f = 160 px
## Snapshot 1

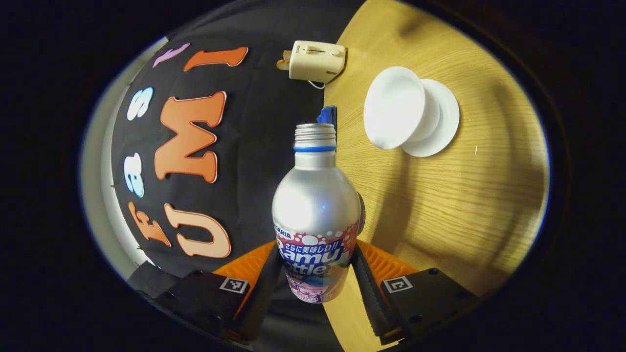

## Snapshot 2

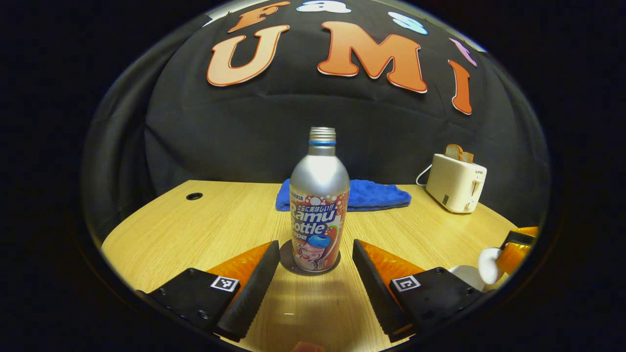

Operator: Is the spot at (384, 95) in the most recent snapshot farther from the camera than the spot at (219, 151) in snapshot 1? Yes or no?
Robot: no
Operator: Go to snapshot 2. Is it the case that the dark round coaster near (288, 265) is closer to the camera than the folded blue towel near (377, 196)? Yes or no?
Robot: yes
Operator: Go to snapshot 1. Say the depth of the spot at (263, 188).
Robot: 0.494 m
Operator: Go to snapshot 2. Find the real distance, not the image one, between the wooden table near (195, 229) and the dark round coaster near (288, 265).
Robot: 0.192 m
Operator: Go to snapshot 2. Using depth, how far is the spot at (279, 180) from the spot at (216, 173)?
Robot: 0.215 m
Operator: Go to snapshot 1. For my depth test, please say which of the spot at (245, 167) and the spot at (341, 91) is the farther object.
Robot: the spot at (245, 167)
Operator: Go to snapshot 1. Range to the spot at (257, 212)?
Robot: 0.492 m
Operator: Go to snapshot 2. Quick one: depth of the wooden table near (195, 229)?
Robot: 0.213 m
